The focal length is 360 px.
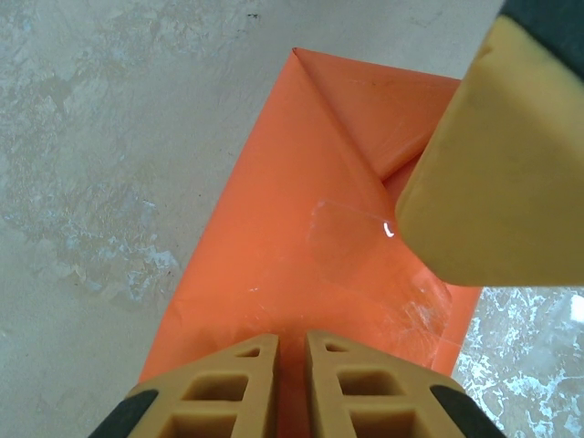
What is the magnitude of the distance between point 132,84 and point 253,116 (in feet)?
0.356

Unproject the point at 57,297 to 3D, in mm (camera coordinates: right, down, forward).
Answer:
(-167, 59, 256)

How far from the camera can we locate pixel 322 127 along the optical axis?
0.340 feet

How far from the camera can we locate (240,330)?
93mm

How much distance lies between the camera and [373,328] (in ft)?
0.299

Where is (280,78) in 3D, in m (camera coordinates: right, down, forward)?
(-0.002, -0.044, 0.113)

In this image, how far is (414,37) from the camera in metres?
0.287

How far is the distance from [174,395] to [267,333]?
0.033m

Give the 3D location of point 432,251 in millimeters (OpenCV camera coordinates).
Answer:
(25, 6, 62)

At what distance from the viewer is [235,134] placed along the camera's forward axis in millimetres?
277

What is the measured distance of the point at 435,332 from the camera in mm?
92

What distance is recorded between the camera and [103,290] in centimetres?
25.4

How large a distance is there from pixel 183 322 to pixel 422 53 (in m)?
0.280

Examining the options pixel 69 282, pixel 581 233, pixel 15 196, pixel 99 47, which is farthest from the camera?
pixel 99 47

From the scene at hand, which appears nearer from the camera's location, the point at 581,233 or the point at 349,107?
the point at 581,233

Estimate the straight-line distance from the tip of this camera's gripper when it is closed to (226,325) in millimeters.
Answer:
18

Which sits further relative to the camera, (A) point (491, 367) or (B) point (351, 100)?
(A) point (491, 367)

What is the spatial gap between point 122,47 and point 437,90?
298mm

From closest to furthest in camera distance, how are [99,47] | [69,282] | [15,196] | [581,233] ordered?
[581,233] < [69,282] < [15,196] < [99,47]

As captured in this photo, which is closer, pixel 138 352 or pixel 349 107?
pixel 349 107

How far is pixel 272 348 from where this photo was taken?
3.17 inches

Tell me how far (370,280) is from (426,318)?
0.017m

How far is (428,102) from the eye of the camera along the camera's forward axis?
10.1cm

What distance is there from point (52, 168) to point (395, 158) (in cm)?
28.6

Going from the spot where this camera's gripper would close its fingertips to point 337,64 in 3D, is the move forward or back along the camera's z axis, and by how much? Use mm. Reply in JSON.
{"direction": "forward", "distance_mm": 17}

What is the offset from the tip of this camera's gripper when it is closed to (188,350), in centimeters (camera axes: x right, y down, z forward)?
(-2.7, 0.2, 0.1)

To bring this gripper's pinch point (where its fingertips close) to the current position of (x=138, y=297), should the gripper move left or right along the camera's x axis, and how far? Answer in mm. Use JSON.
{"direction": "left", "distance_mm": 107}
